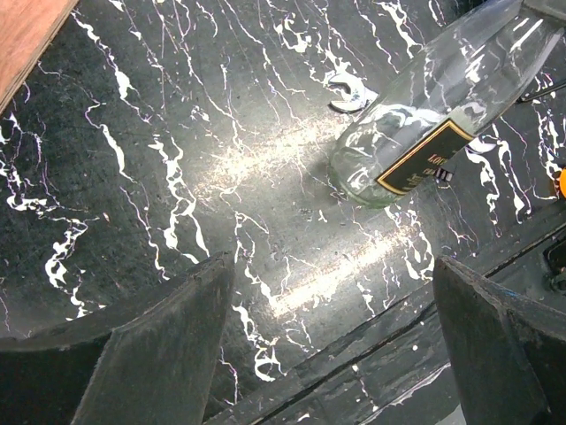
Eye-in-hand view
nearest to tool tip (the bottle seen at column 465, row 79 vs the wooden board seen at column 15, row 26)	the bottle
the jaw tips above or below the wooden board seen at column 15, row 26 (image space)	below
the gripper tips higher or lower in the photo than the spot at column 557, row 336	higher
